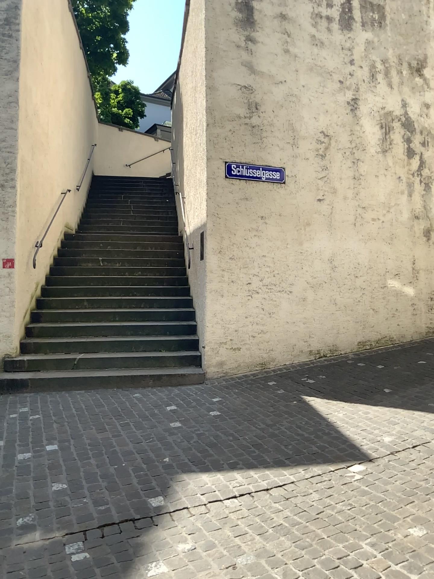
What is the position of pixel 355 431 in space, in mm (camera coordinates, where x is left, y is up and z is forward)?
(-1190, -1252, 4188)

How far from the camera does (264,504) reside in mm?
3061

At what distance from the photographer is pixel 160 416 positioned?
185 inches

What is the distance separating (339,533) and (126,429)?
224cm

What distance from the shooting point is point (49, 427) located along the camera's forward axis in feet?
14.3

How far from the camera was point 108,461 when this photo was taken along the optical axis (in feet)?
12.2

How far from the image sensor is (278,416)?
463cm

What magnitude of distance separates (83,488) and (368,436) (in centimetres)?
233

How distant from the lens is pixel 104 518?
9.66 ft

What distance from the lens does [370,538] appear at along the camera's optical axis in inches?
102

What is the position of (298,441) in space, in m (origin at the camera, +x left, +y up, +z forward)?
(-0.68, -1.29, 4.06)

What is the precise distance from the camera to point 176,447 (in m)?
3.98

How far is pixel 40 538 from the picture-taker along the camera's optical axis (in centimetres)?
274

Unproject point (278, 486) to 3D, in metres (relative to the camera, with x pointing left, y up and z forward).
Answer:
(-0.41, -1.36, 3.31)
